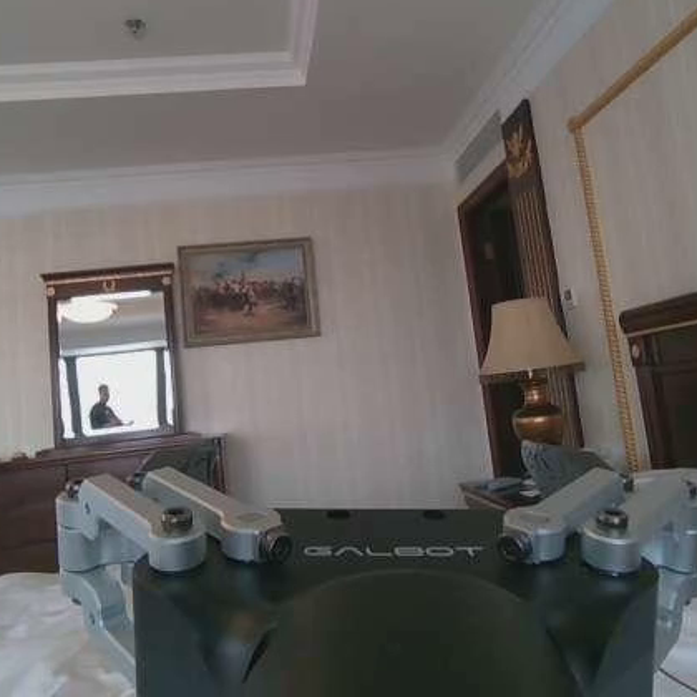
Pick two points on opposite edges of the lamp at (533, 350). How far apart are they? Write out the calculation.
Actual span ≈ 55.3 cm
Endpoints: (516, 432), (544, 299)
Apparent span = √((544 − 516)² + (432 − 299)²) = 136 px
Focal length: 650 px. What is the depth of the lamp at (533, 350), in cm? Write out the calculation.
Depth = focal length × actual span ÷ apparent span = 650 × 55.3 ÷ 136 = 264.3 cm
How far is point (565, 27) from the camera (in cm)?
260.0
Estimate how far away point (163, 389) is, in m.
3.694
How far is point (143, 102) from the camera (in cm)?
306.5
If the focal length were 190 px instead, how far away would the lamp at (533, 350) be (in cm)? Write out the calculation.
Depth = focal length × actual span ÷ apparent span = 190 × 55.3 ÷ 136 = 77.3 cm
